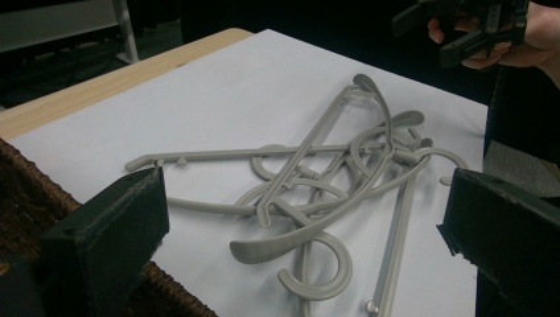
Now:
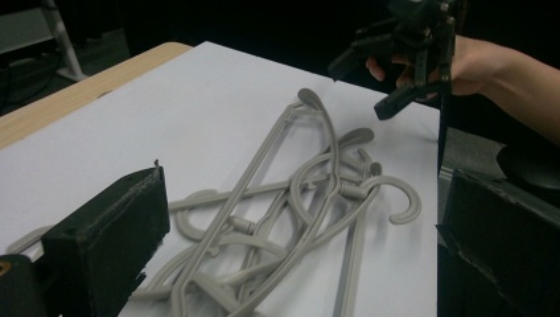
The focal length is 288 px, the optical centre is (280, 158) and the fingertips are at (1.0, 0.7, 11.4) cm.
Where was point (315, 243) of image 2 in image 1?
[371, 192]
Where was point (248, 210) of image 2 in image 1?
[312, 164]
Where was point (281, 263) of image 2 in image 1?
[344, 202]
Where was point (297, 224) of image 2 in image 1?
[354, 179]
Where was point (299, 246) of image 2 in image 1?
[358, 191]
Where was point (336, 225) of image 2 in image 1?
[390, 181]
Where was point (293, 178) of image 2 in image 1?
[353, 143]
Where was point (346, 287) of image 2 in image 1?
[397, 232]
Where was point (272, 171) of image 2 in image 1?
[331, 137]
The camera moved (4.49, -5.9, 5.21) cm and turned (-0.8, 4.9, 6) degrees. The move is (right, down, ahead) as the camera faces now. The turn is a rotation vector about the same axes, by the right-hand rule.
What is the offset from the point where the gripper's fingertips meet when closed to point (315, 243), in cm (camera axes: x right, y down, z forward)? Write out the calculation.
In image 1: (371, 192)
Lens distortion: small
With the camera's turn undone = (371, 192) rotated by (0.8, -4.9, -6) degrees = (347, 179)
Shift in y = 179 - 243 = -64 px
Pixels from centre = 179 - 158 = 21 px
Depth = (focal length × move down - pixels from centre × move ahead) / shift = (288 × (-5.9) - 21 × 5.21) / (-64) = (-1699.2 - 109.41) / (-64) = -1808.61 / (-64) = 28.3 cm
Right of the camera = (x - centre x) × depth / focal length = (315 - 280) × 28.3 / 288 = 3.4 cm
Down from the camera = (y - centre y) × depth / focal length = (243 - 158) × 28.3 / 288 = 8.4 cm
From the fingertips = (right, down, depth) - fingertips = (3.4, 8.4, 28.3) - (1.0, 0.7, 11.4) = (2.4, 7.7, 16.9) cm
Between the fingers? no
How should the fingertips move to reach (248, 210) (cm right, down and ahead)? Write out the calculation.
In image 1: (312, 164)
Lens distortion: small
With the camera's turn undone = (312, 164) rotated by (0.8, -4.9, -6) degrees = (288, 158)
Shift in y = 158 - 210 = -52 px
Pixels from centre = 158 - 158 = 0 px
Depth = (focal length × move down - pixels from centre × move ahead) / shift = (288 × (-5.9) - 0 × 5.21) / (-52) = (-1699.2 - 0) / (-52) = -1699.2 / (-52) = 32.7 cm
Right of the camera = (x - centre x) × depth / focal length = (248 - 280) × 32.7 / 288 = -3.6 cm
Down from the camera = (y - centre y) × depth / focal length = (210 - 158) × 32.7 / 288 = 5.9 cm
From the fingertips = (right, down, depth) - fingertips = (-3.6, 5.9, 32.7) - (1.0, 0.7, 11.4) = (-4.6, 5.2, 21.3) cm
Between the fingers? no
